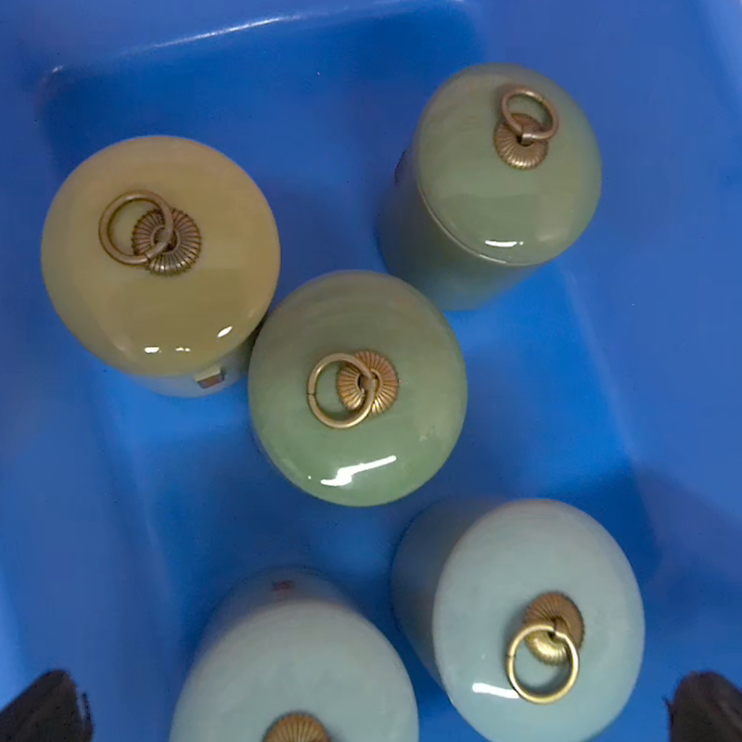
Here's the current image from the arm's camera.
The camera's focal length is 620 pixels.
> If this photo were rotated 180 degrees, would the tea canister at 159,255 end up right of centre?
yes
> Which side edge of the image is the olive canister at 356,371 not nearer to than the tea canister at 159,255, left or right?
left
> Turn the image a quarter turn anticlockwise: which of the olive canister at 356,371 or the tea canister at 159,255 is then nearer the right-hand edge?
the olive canister
